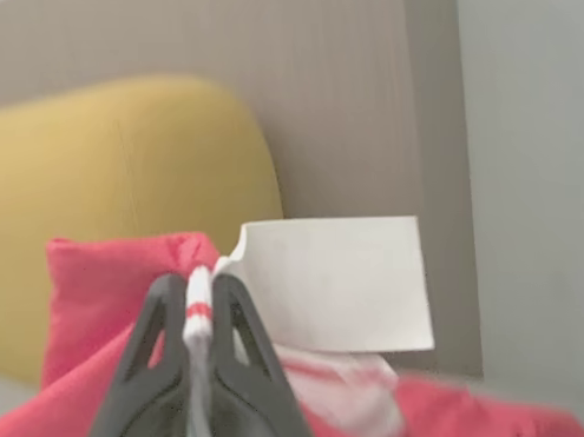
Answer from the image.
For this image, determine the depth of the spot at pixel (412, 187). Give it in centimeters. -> 78 cm from the camera.
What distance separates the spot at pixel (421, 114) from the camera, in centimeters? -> Its depth is about 77 cm.
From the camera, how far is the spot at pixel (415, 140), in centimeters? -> Maybe 76 cm.
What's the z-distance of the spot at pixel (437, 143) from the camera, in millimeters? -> 838 mm, roughly.
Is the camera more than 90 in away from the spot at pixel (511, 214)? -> no
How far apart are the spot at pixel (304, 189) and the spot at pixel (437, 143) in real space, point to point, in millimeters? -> It comes to 188 mm.
